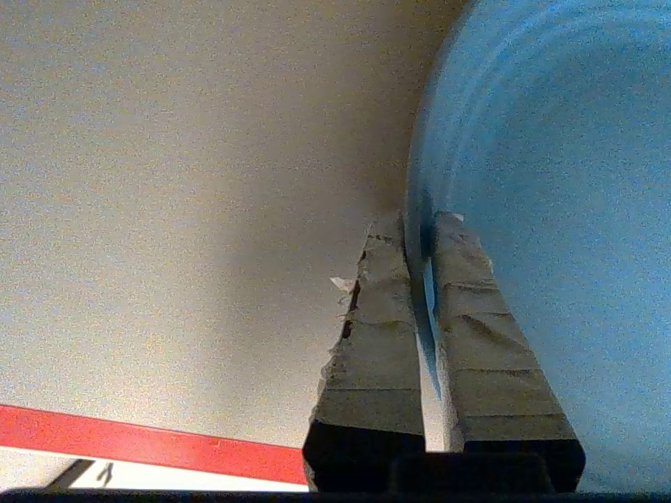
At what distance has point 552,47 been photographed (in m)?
0.138

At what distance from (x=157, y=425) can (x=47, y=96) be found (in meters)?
0.082

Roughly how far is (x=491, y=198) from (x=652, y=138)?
62mm

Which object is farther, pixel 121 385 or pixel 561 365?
pixel 561 365

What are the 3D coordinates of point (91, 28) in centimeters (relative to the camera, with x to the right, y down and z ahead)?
(-5.7, -5.3, 11.4)

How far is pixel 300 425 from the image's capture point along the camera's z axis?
12.0 cm

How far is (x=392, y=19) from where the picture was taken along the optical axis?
0.124 meters

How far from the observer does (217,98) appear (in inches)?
4.63

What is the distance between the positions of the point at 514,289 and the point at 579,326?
0.027 meters

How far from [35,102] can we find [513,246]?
0.136 m

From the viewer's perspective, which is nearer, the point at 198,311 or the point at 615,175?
the point at 198,311

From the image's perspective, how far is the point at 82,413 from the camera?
0.372ft

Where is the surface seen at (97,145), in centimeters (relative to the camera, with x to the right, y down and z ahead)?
(-5.6, -2.5, 11.4)

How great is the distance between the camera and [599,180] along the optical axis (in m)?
0.146

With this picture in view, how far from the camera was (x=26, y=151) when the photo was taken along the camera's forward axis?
4.40 inches

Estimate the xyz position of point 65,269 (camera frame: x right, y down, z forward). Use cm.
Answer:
(-6.3, 0.4, 11.3)

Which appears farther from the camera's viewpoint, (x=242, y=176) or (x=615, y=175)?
(x=615, y=175)

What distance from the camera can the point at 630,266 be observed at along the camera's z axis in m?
0.147

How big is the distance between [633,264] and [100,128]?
6.52 inches

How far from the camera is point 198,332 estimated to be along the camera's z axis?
0.382 ft

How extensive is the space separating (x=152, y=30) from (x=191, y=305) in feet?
0.223
